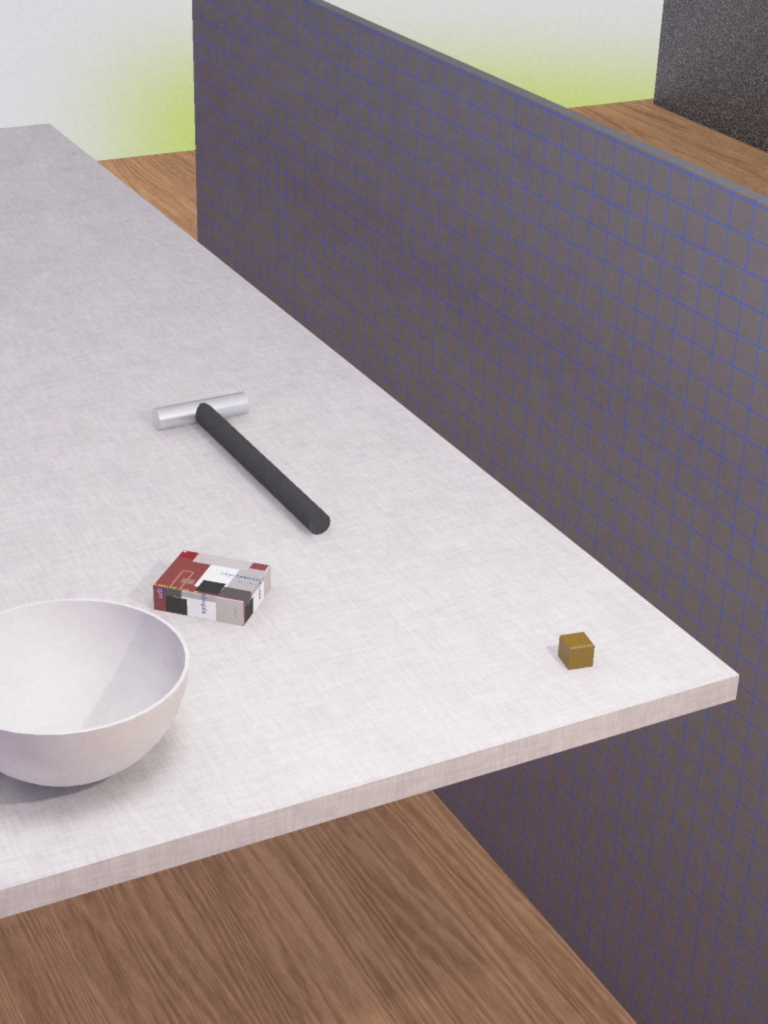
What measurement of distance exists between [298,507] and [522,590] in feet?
0.834

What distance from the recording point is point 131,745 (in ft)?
4.322

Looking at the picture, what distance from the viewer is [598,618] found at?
5.306ft

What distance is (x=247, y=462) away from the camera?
6.070 feet

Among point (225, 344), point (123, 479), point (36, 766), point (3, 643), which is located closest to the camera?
point (36, 766)

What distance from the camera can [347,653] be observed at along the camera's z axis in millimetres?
1551

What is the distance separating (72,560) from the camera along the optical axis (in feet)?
5.537

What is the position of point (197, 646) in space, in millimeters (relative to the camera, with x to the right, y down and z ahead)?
(-169, 122, 1555)

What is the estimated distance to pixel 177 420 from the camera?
1.951 m

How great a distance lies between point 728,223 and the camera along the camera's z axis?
1.879 metres

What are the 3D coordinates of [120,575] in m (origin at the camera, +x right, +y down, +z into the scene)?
(-0.255, 0.062, 1.664)

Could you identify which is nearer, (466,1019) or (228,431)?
(228,431)

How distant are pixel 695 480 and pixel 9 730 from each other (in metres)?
1.006

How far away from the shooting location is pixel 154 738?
52.73 inches

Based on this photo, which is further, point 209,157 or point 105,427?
point 209,157

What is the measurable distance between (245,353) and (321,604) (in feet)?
2.043

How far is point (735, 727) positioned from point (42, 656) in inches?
36.87

